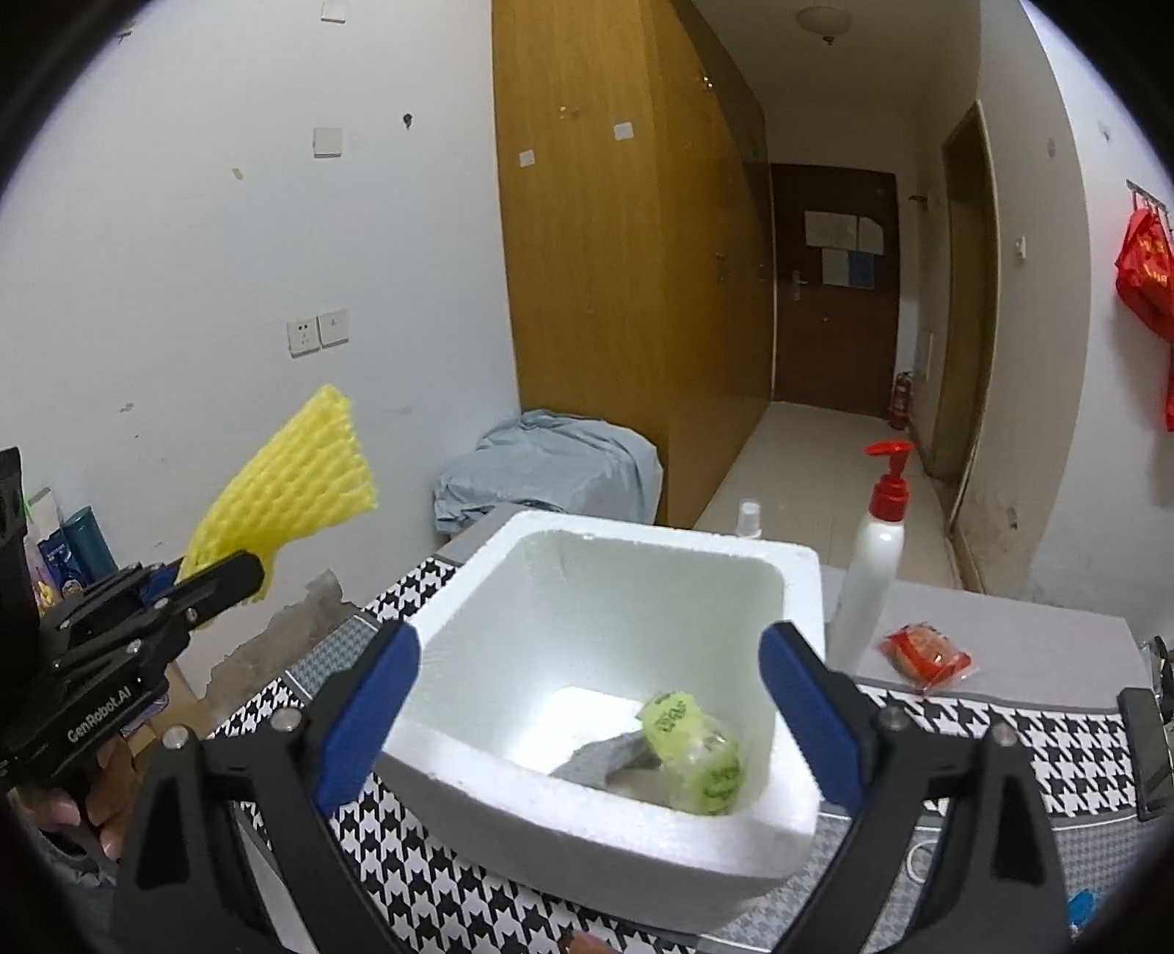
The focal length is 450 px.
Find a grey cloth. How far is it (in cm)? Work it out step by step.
Pixel: (548, 461)
Endpoints: (442, 474), (659, 463)
Apparent size = √((659 - 442)² + (474 - 463)²) = 217 px
Actual size ≈ 68.5 cm
Distance = focal length · actual size / apparent size = 450 · 68.5 / 217 = 142.1 cm
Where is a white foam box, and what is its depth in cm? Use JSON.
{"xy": [564, 610], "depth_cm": 28.3}
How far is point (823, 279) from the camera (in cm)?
290.2
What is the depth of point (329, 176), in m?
0.781
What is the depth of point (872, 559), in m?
0.259
